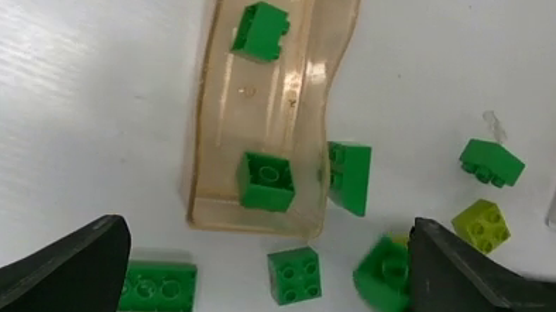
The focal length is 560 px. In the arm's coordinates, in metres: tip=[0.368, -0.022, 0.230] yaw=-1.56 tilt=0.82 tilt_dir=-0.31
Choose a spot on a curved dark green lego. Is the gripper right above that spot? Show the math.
Curved dark green lego: pixel (155, 287)
Going straight down, the gripper lands at: (160, 156)
Gap right in the image ≈ -0.005 m
Gap up in the image ≈ -0.084 m
Image right, in the arm's axes = (cos(yaw), sin(yaw)) = (cos(-1.56), sin(-1.56)) = (0.011, -1.000)
Image up, in the arm's axes = (-sin(yaw), cos(yaw)) = (1.000, 0.011)
Move = gap right * image right + gap up * image up = -0.005 * (0.011, -1.000) + (-0.084) * (1.000, 0.011) = (-0.084, 0.004) m
New position = tip + move = (0.368, -0.022) + (-0.084, 0.004) = (0.284, -0.018) m
Length of the move = sqrt((-0.084)^2 + 0.004^2) = 0.084 m
Lined up (within 0.02 m)? 0.084 >= 0.02, so no
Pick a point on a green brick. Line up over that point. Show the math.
Green brick: pixel (294, 268)
Going straight down, the gripper lands at: (160, 156)
Gap right in the image ≈ 0.084 m
Gap up in the image ≈ -0.075 m
Image right, in the arm's axes = (cos(yaw), sin(yaw)) = (cos(-1.56), sin(-1.56)) = (0.011, -1.000)
Image up, in the arm's axes = (-sin(yaw), cos(yaw)) = (1.000, 0.011)
Move = gap right * image right + gap up * image up = 0.084 * (0.011, -1.000) + (-0.075) * (1.000, 0.011) = (-0.074, -0.085) m
New position = tip + move = (0.368, -0.022) + (-0.074, -0.085) = (0.294, -0.107) m
Length of the move = sqrt((-0.074)^2 + (-0.085)^2) = 0.113 m
Lined up before the move (within 0.02 m)? 0.113 >= 0.02, so no
